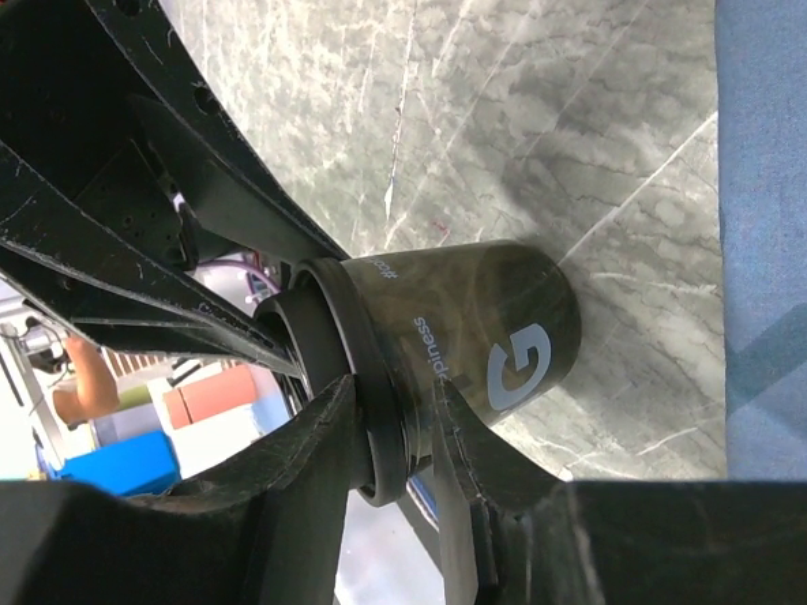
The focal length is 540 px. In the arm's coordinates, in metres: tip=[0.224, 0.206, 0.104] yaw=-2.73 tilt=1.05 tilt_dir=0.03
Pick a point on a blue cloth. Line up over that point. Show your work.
Blue cloth: at (774, 44)
Spot straight below the gripper: (622, 304)
Gap right in the picture ≈ 0.031 m
Gap up in the picture ≈ 0.084 m
Picture right, in the arm's axes = (cos(yaw), sin(yaw)) = (cos(-2.73), sin(-2.73)) = (-0.916, -0.400)
Picture up, in the arm's axes = (-sin(yaw), cos(yaw)) = (0.400, -0.916)
Move = gap right × picture right + gap up × picture up = 0.031 × (-0.916, -0.400) + 0.084 × (0.400, -0.916) = (0.005, -0.089) m
Target = tip + move = (0.224, 0.206) + (0.005, -0.089) = (0.229, 0.117) m
Length of the move = √(0.005² + (-0.089)²) = 0.089 m
Lined up before moving (within 0.02 m)? 0.089 ≥ 0.02, so no
